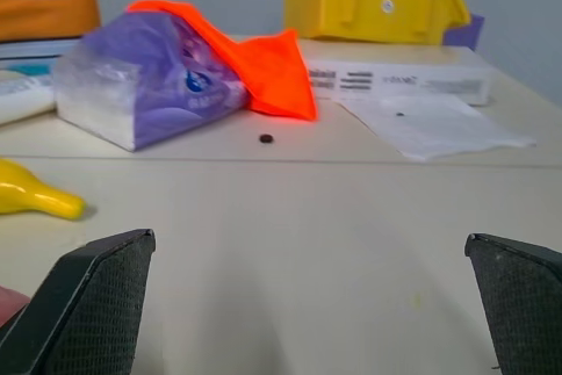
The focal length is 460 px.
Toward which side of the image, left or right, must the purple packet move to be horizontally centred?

right

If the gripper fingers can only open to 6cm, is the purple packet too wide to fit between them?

yes

